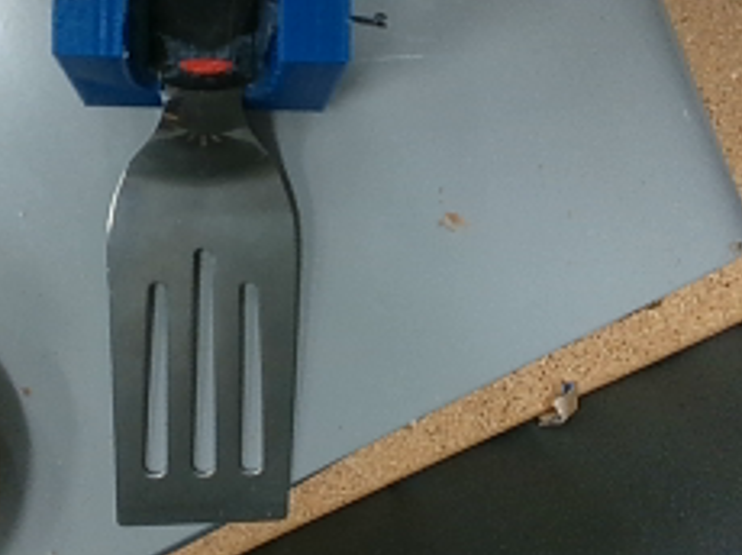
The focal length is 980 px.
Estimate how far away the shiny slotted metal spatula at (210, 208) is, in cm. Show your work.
True span ≈ 3.9 cm
Endpoints: (114, 208), (291, 208)
Span in the image = 291 - 114 = 177 px
Depth = focal length * true span / span in the image = 980 * 3.9 / 177 = 21.6 cm
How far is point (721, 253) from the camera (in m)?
0.233
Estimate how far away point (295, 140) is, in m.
0.220
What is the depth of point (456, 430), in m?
0.498
